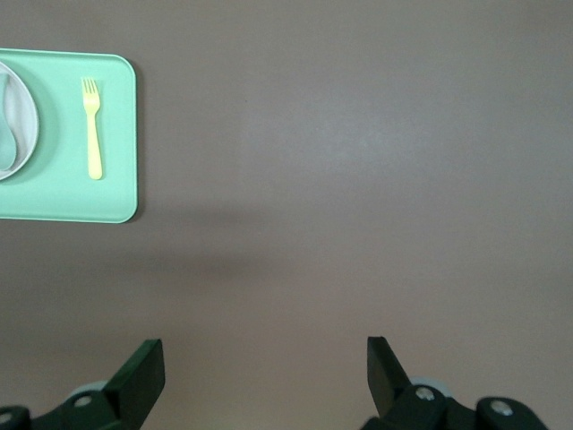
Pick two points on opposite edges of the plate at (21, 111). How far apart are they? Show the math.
Real size ≈ 5.1 cm
Edges: (6, 120), (38, 120)
Size in the image = 38 - 6 = 32 px
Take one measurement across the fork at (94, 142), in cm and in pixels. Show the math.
Real size ≈ 15.9 cm
Edges: (89, 78), (97, 179)
Size in the image = √((97 - 89)² + (179 - 78)²) = 101 px
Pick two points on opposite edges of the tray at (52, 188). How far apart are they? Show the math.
Real size ≈ 26.8 cm
Edges: (68, 52), (68, 220)
Size in the image = 220 - 52 = 168 px
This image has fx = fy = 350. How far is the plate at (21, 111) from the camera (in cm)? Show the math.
Distance from the camera = focal length · real size / size in the image = 350 · 5.1 / 32 = 55.8 cm
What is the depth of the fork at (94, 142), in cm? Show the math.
Distance from the camera = focal length · real size / size in the image = 350 · 15.9 / 101 = 55.1 cm
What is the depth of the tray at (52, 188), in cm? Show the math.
Distance from the camera = focal length · real size / size in the image = 350 · 26.8 / 168 = 55.8 cm
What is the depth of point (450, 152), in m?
0.566
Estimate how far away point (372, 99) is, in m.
0.554
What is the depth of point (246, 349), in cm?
60.9
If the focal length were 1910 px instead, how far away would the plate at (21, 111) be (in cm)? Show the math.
Distance from the camera = focal length · real size / size in the image = 1910 · 5.1 / 32 = 304.4 cm
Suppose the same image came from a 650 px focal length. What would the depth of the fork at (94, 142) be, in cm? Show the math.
Distance from the camera = focal length · real size / size in the image = 650 · 15.9 / 101 = 102.3 cm
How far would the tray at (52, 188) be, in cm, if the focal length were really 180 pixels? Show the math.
Distance from the camera = focal length · real size / size in the image = 180 · 26.8 / 168 = 28.7 cm
